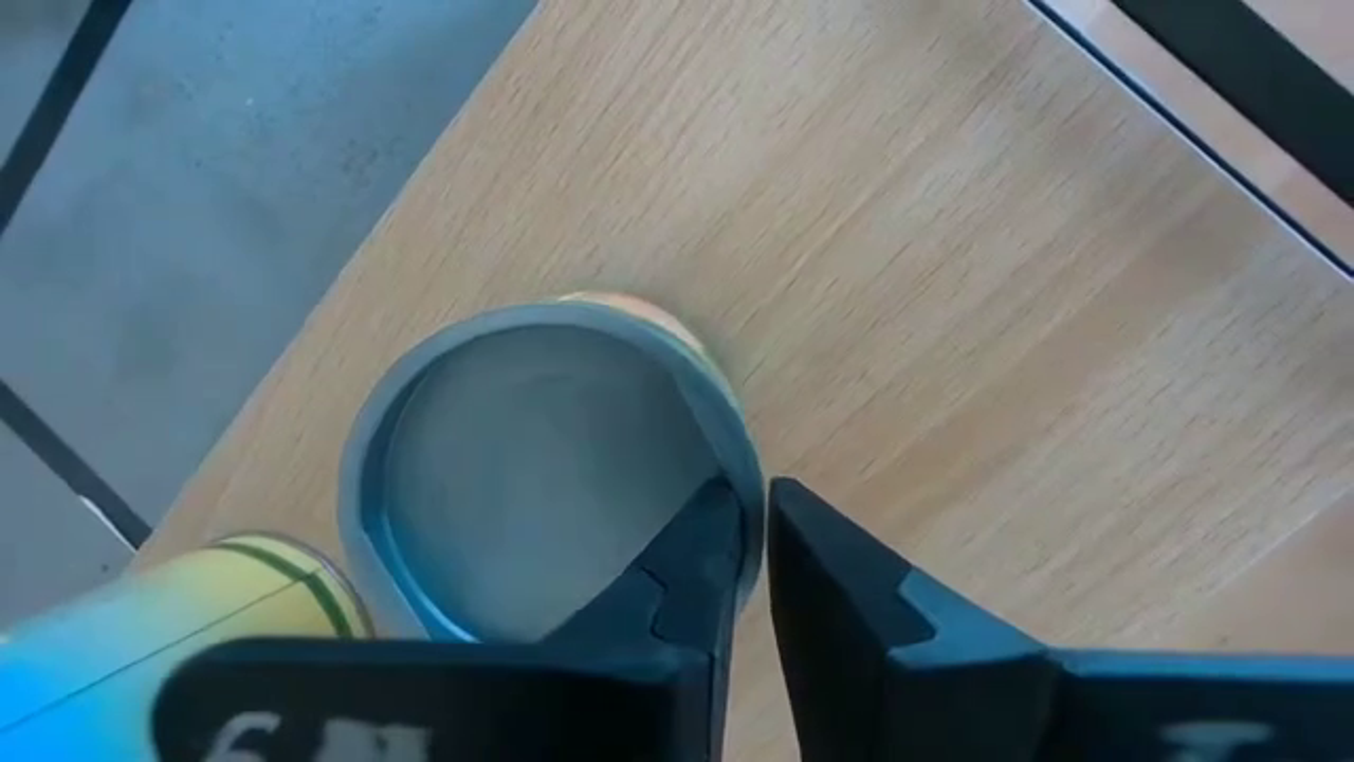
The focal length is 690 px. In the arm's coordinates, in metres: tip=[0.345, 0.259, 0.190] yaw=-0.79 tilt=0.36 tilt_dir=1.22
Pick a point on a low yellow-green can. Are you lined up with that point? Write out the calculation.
Low yellow-green can: pixel (92, 657)
Spot straight below the gripper: (761, 465)
Gap right in the picture ≈ -0.120 m
Gap up in the picture ≈ -0.030 m
Picture right, in the arm's axes = (cos(yaw), sin(yaw)) = (cos(-0.79), sin(-0.79)) = (0.704, -0.710)
Picture up, in the arm's axes = (-sin(yaw), cos(yaw)) = (0.710, 0.704)
Move = gap right × picture right + gap up × picture up = -0.120 × (0.704, -0.710) + (-0.030) × (0.710, 0.704) = (-0.106, 0.064) m
Goal = tip + move = (0.345, 0.259) + (-0.106, 0.064) = (0.239, 0.323) m
Length of the move = √((-0.106)² + 0.064²) = 0.124 m
Lined up (within 0.02 m)? 0.124 ≥ 0.02, so no
